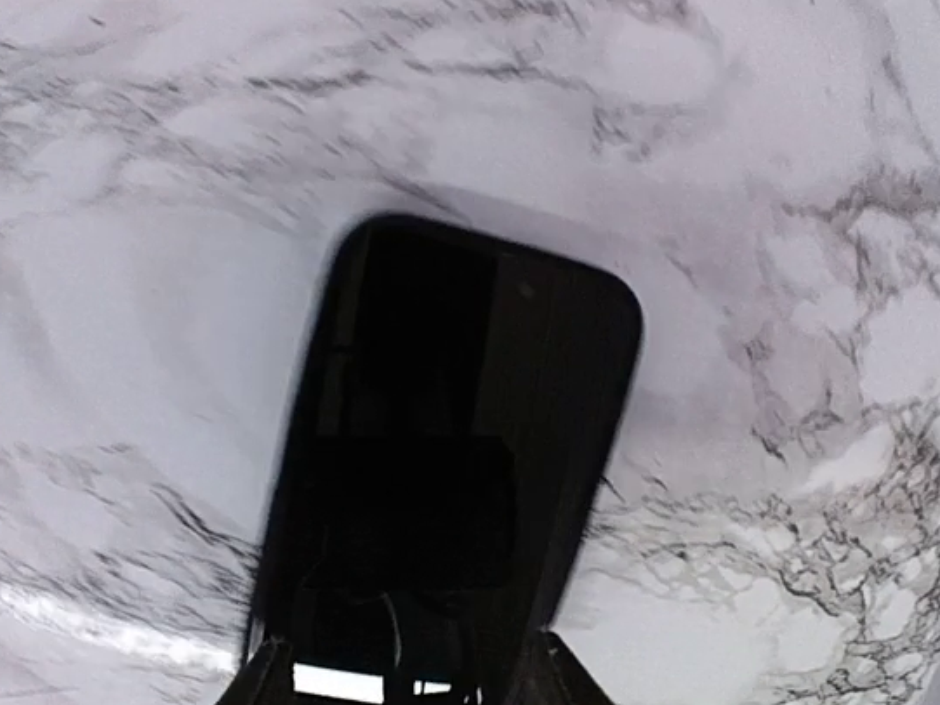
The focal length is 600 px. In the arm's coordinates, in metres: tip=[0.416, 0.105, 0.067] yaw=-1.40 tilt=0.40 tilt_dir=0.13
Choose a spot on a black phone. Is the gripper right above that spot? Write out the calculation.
Black phone: at (471, 360)
Spot straight below the gripper: (405, 569)
Offset right in the image ~ 0.016 m
Offset up in the image ~ 0.049 m
Image right, in the arm's axes = (cos(yaw), sin(yaw)) = (cos(-1.40), sin(-1.40)) = (0.170, -0.985)
Image up, in the arm's axes = (-sin(yaw), cos(yaw)) = (0.985, 0.170)
Move = offset right * image right + offset up * image up = 0.016 * (0.170, -0.985) + 0.049 * (0.985, 0.170) = (0.051, -0.007) m
Goal = tip + move = (0.416, 0.105) + (0.051, -0.007) = (0.467, 0.098) m
Length of the move = sqrt(0.051**2 + (-0.007)**2) = 0.051 m
Lined up (within 0.02 m)? 0.051 >= 0.02, so no
